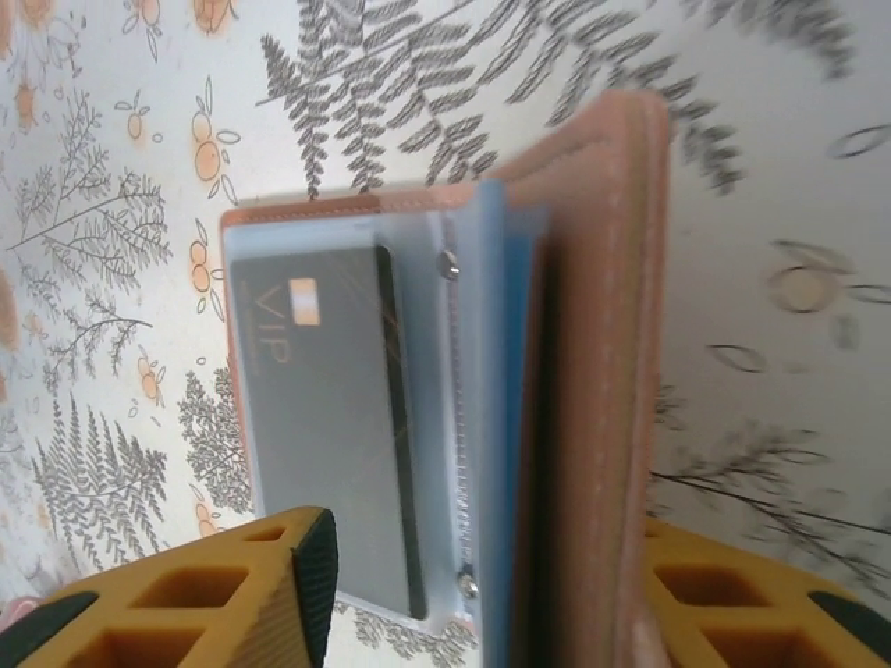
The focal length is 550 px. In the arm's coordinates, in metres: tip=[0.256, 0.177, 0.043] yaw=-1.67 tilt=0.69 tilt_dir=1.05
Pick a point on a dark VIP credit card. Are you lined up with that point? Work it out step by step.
Dark VIP credit card: pixel (326, 418)
Going straight down, the gripper lands at: (534, 471)
Error right in the picture ≈ -0.050 m
Error up in the picture ≈ 0.005 m
Picture right, in the arm's axes = (cos(yaw), sin(yaw)) = (cos(-1.67), sin(-1.67)) = (-0.099, -0.995)
Picture up, in the arm's axes = (-sin(yaw), cos(yaw)) = (0.995, -0.099)
Move = error right × picture right + error up × picture up = -0.050 × (-0.099, -0.995) + 0.005 × (0.995, -0.099) = (0.010, 0.049) m
Goal = tip + move = (0.256, 0.177) + (0.010, 0.049) = (0.266, 0.226) m
Length of the move = √(0.010² + 0.049²) = 0.050 m
Lined up (within 0.02 m)? 0.050 ≥ 0.02, so no
